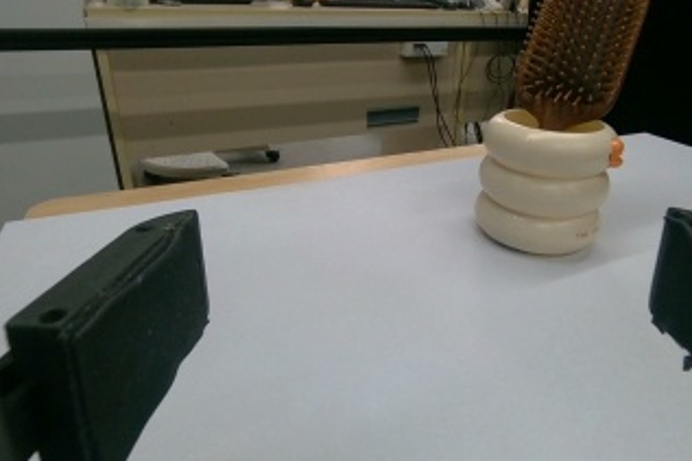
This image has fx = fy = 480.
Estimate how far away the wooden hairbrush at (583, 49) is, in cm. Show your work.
Real span ≈ 8.4 cm
Opposite edges: (528, 31), (628, 64)
Span in the image = √((628 − 528)² + (64 − 31)²) = 105 px
Distance = focal length × real span / span in the image = 480 × 8.4 / 105 = 38.4 cm
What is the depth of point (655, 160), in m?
0.605
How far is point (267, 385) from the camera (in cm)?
24.7
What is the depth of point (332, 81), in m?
1.581
